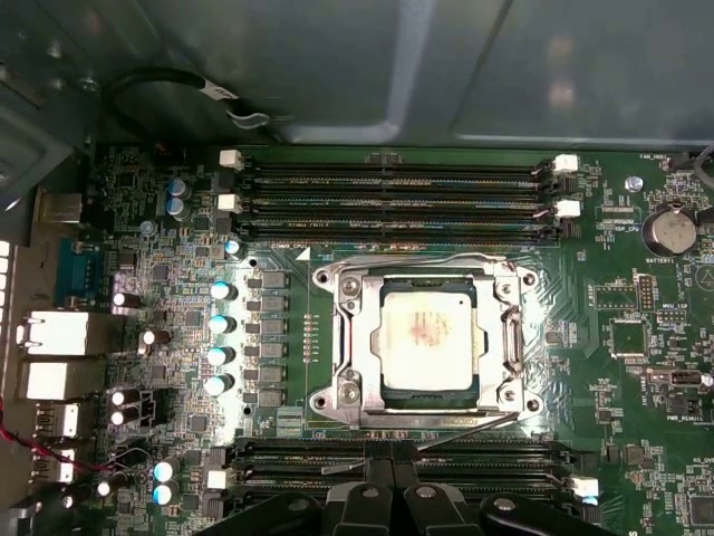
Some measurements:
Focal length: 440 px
> What's the length of the vector from the thin locking lever at [469, 431] to the cpu cover at [510, 336]?
45 millimeters
> Estimate the distance from the camera to pixel [338, 204].
204 millimeters
> Estimate the camera's range to the thin locking lever at [469, 431].
193 millimeters
> Estimate the camera's range to pixel [359, 180].
207 millimeters
